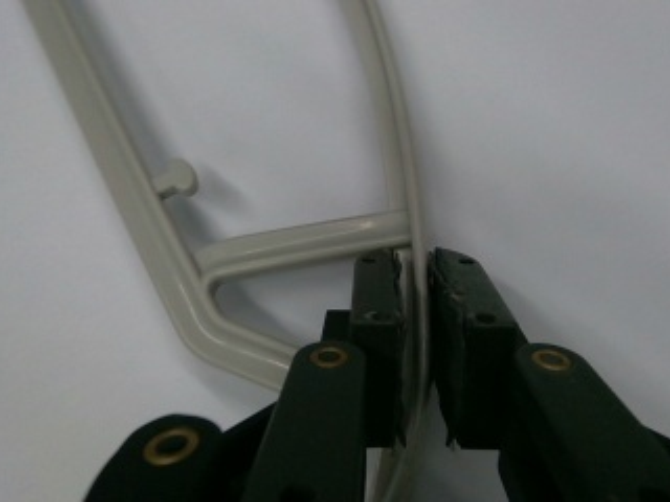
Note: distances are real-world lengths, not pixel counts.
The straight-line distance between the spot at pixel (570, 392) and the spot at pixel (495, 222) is 72 mm.
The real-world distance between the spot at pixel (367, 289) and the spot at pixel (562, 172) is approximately 77 mm.
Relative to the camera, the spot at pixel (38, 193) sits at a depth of 134 mm.
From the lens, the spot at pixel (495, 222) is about 128 mm away.
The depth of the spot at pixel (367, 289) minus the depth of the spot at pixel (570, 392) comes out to 26 mm.
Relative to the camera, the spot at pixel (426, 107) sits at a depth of 137 mm.
